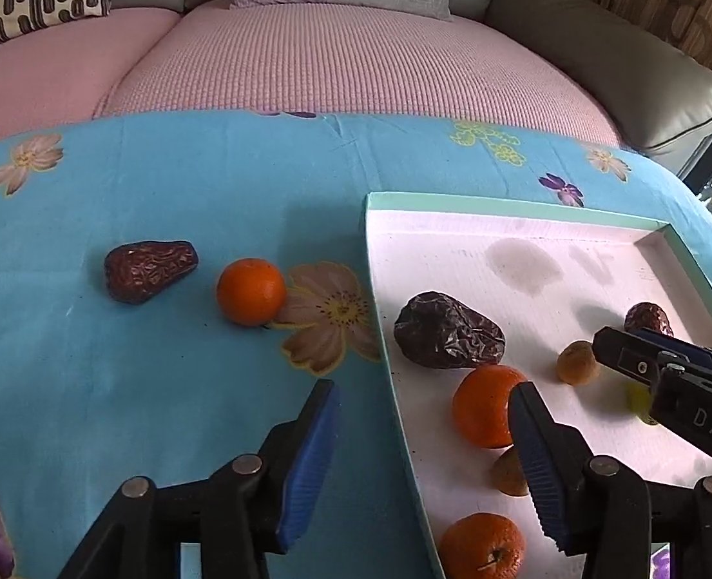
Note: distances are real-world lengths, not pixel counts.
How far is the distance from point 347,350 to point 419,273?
0.067 metres

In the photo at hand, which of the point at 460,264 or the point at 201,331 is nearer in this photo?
the point at 201,331

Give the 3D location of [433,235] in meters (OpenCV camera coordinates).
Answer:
(0.051, -0.036, 0.256)

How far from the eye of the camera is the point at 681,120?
43.9 cm

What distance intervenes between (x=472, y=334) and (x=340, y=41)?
0.436m

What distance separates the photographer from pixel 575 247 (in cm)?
27.5

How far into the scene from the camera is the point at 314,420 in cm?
9.6

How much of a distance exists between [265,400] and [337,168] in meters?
0.181

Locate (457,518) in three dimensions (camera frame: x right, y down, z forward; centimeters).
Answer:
(4.1, 10.3, 15.2)

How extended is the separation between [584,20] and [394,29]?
1.427 ft

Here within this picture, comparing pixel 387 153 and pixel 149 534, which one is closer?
pixel 149 534

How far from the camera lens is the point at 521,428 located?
97 millimetres

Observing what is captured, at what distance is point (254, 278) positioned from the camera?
0.189 m

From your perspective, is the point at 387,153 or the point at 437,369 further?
the point at 387,153

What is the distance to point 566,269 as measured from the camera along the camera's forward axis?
0.258 m

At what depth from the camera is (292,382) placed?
187mm

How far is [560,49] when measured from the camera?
0.594 metres
